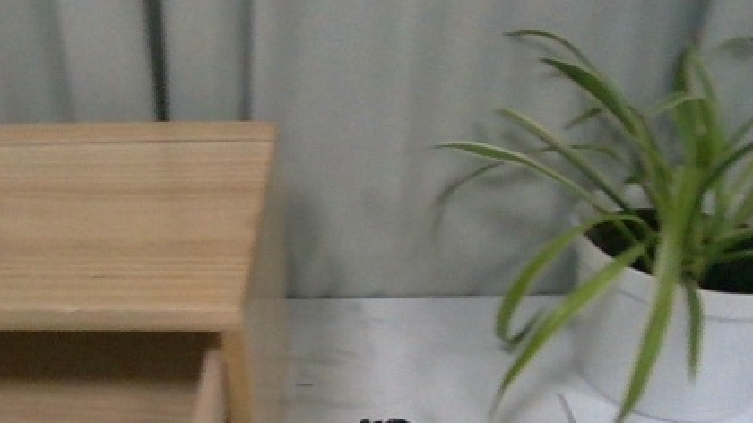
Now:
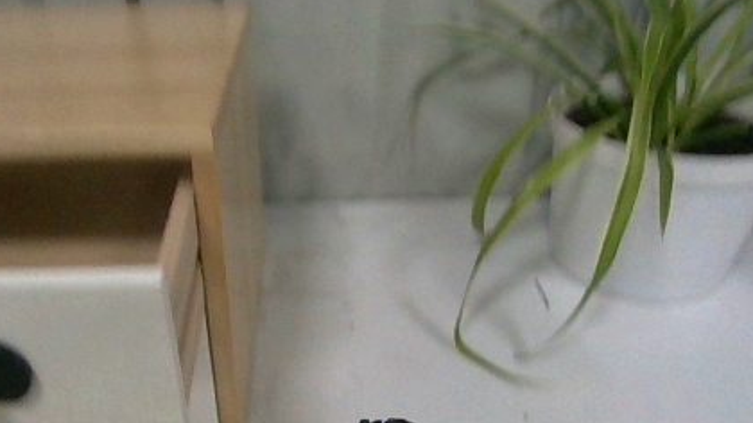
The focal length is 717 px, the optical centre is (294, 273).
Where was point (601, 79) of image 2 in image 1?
[626, 189]
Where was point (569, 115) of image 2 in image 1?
[595, 240]
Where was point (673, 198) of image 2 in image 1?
[701, 330]
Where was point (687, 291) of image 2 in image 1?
[716, 413]
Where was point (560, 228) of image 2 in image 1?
[587, 336]
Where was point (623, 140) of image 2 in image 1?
[650, 273]
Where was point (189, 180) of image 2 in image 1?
[218, 350]
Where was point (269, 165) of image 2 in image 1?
[293, 264]
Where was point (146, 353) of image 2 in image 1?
out of view
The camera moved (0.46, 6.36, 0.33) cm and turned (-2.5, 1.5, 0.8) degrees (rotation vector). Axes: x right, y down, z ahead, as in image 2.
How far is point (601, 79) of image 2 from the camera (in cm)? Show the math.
In image 1: (626, 189)
Lens distortion: small
Corrected for the turn = (626, 189) rotated by (2.5, -1.5, -0.8) degrees = (604, 154)
Parallax in y = 154 - 79 = 75 px
Pixels from centre = 154 - 273 = -119 px
Depth = (focal length * move down - pixels from centre * move ahead) / parallax = (717 * 6.36 - (-119) * 0.33) / 75 = (4560.12 - (-39.27)) / 75 = 4599.39 / 75 = 61.3 cm
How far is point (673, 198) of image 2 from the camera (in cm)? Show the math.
In image 1: (701, 330)
Lens distortion: small
Corrected for the turn = (701, 330) rotated by (2.5, -1.5, -0.8) degrees = (676, 293)
Parallax in y = 293 - 198 = 95 px
Pixels from centre = 293 - 273 = 20 px
Depth = (focal length * move down - pixels from centre * move ahead) / parallax = (717 * 6.36 - 20 * 0.33) / 95 = (4560.12 - 6.6) / 95 = 4553.52 / 95 = 47.9 cm
